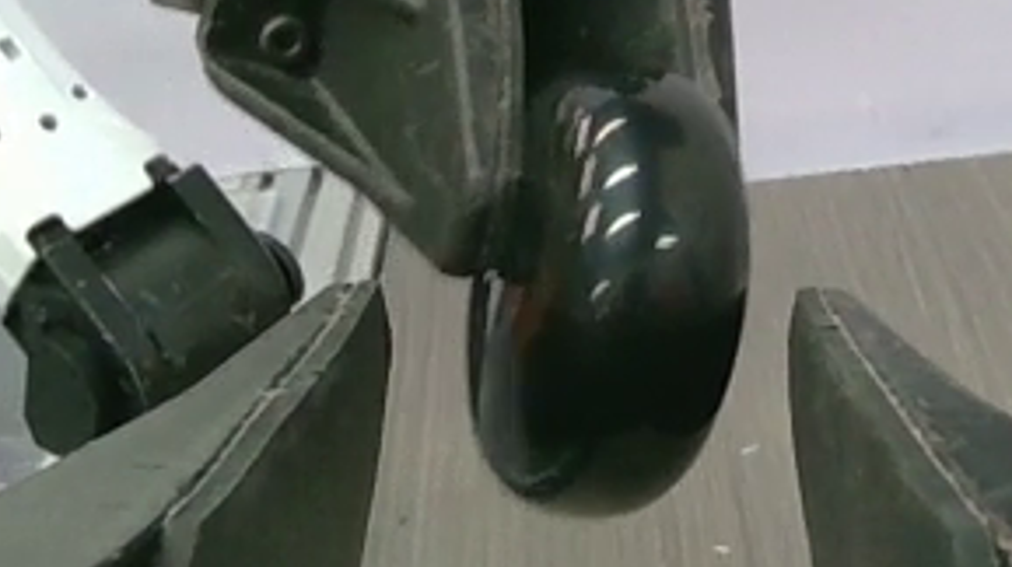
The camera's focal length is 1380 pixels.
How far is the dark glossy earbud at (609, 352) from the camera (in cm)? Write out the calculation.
True span: about 4.3 cm
Opposite edges: (609, 85), (609, 512)
Span in pixels = 512 - 85 = 427 px
Distance from the camera = focal length * true span / span in pixels = 1380 * 4.3 / 427 = 13.9 cm
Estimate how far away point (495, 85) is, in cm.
15.4
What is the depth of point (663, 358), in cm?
13.2
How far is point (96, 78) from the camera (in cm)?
79.5
